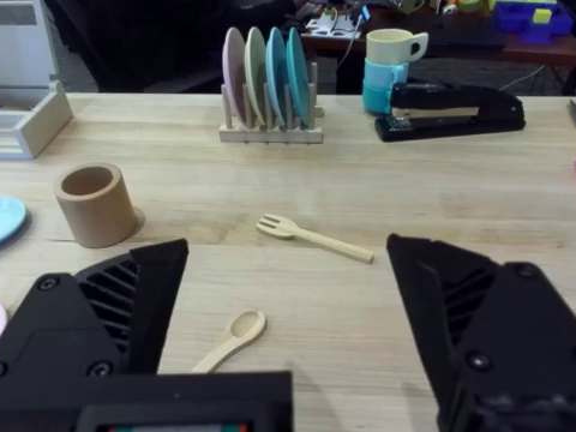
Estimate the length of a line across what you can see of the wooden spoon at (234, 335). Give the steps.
Physical size ≈ 5.7 cm
Opposite edges: (200, 361), (263, 315)
Size in the image = √((263 - 200)² + (361 - 315)²) = 78 px
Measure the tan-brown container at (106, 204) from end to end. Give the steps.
Physical size ≈ 7.9 cm
Opposite edges: (82, 166), (109, 245)
Size in the image = √((109 - 82)² + (245 - 166)²) = 83 px
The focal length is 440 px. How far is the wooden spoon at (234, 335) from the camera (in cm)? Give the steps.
Distance = focal length × physical size / size in the image = 440 × 5.7 / 78 = 32.2 cm
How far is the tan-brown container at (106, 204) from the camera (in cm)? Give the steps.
Distance = focal length × physical size / size in the image = 440 × 7.9 / 83 = 41.9 cm
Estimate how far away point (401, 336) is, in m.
0.328
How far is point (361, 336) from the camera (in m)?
0.329
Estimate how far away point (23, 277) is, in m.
0.382
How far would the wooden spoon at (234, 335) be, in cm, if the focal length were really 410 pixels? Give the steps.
Distance = focal length × physical size / size in the image = 410 × 5.7 / 78 = 30.0 cm
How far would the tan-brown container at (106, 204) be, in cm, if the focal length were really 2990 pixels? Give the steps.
Distance = focal length × physical size / size in the image = 2990 × 7.9 / 83 = 284.6 cm
